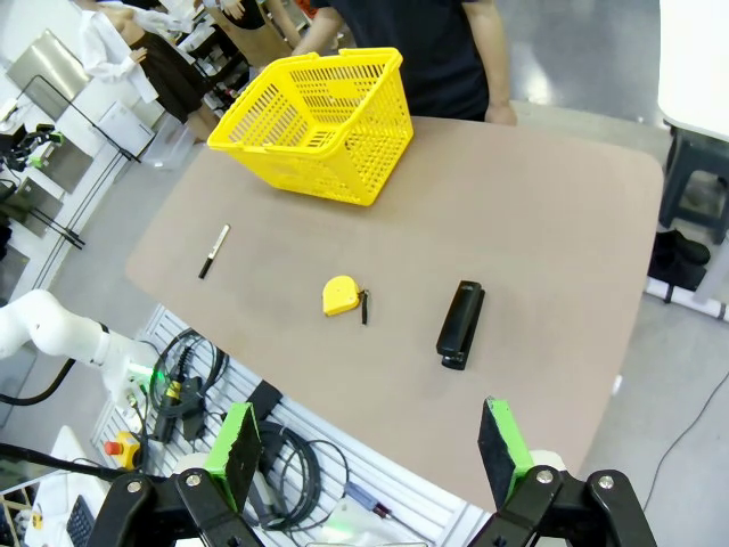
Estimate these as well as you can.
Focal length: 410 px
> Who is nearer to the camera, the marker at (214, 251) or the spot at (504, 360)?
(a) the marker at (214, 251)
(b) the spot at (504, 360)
b
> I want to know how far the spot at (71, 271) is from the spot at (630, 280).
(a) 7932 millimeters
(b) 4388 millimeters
b
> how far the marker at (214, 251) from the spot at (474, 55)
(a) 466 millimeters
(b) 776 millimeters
b
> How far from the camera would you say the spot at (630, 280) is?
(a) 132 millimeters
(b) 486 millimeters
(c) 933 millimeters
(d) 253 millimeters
b
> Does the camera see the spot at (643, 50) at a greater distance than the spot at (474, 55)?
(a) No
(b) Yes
b
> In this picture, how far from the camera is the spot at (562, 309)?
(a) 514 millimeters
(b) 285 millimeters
a
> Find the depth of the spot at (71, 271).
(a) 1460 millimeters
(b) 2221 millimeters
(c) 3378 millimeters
c
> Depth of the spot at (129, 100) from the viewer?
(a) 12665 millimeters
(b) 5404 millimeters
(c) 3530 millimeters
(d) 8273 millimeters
c
